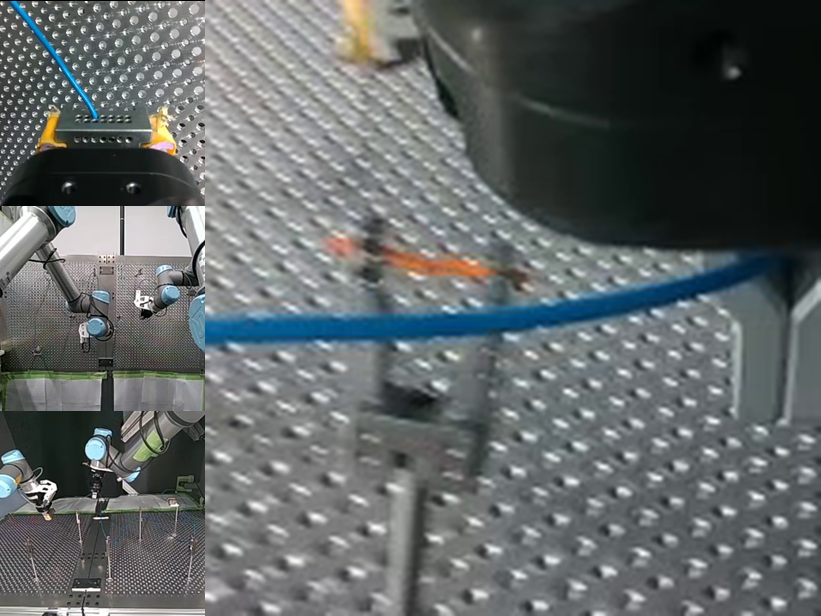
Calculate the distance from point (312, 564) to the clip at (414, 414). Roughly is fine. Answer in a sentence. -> The 3D distance between point (312, 564) and the clip at (414, 414) comes to 14 cm.
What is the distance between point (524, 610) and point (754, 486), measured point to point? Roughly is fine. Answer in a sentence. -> The real-world distance between point (524, 610) and point (754, 486) is approximately 11 cm.
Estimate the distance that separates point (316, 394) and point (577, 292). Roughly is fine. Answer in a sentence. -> The direct distance between point (316, 394) and point (577, 292) works out to 13 cm.
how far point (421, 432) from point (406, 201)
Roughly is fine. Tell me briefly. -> The 3D distance between point (421, 432) and point (406, 201) comes to 33 cm.
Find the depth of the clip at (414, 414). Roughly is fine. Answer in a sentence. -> By my estimate, the clip at (414, 414) is 27 cm from the camera.
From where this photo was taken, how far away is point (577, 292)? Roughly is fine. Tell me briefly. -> Point (577, 292) has a depth from the camera of 53 cm.
